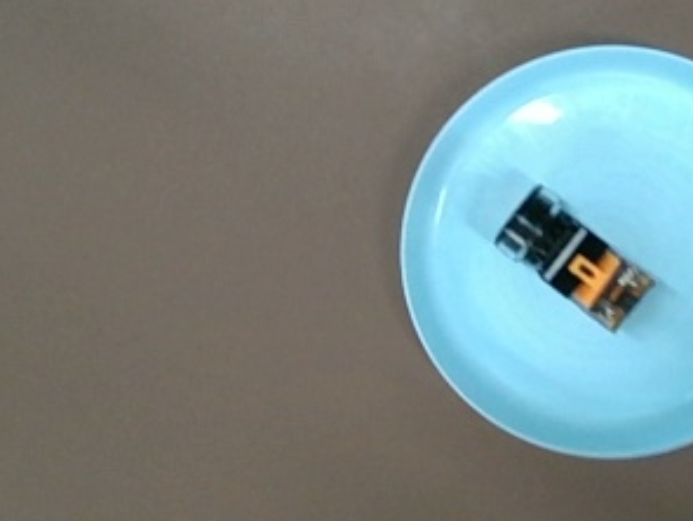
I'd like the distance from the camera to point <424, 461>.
Estimated at 17.6 inches.
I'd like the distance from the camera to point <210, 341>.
Estimated at 18.3 inches.
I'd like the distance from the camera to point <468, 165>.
Estimated at 16.4 inches.
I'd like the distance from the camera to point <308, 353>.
Estimated at 17.9 inches.
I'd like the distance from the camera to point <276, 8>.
Estimated at 17.1 inches.
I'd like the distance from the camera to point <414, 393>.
Estimated at 17.5 inches.
